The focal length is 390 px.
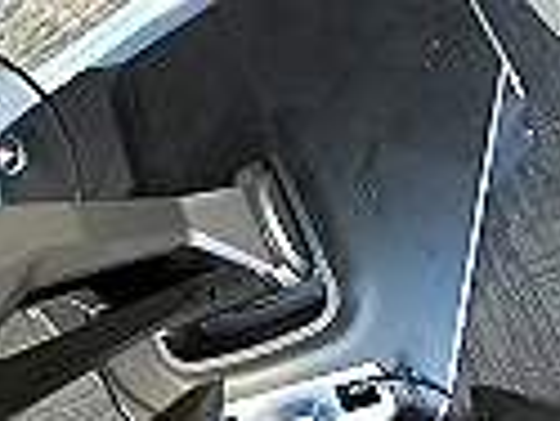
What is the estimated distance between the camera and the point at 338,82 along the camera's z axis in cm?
41.1

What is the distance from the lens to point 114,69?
55.0 centimetres

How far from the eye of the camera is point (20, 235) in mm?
153

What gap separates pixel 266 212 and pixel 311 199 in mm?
84

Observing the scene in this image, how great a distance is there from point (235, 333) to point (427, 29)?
39.0cm

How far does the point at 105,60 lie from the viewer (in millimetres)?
768

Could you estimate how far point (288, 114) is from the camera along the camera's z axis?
0.428m

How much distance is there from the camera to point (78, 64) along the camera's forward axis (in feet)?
2.514

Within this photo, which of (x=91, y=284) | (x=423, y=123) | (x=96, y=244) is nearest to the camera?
(x=96, y=244)

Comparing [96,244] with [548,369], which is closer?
[96,244]

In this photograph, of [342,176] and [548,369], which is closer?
[342,176]

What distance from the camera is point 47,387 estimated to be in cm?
15.5

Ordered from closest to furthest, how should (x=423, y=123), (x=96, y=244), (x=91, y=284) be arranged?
(x=96, y=244), (x=91, y=284), (x=423, y=123)

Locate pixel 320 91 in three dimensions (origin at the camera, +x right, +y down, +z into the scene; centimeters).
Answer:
(4.3, -12.6, 41.7)

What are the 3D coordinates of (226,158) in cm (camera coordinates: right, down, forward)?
(-6.5, -6.3, 48.0)

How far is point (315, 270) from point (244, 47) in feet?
0.878

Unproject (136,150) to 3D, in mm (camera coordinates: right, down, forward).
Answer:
(-189, -80, 521)

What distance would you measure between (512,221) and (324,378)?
414mm

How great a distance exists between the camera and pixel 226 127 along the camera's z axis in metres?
0.486

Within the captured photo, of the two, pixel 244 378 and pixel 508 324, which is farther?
pixel 508 324

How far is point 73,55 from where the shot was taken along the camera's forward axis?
2.495ft

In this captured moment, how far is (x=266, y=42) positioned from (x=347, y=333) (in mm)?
328

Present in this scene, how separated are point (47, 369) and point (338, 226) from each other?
0.294m
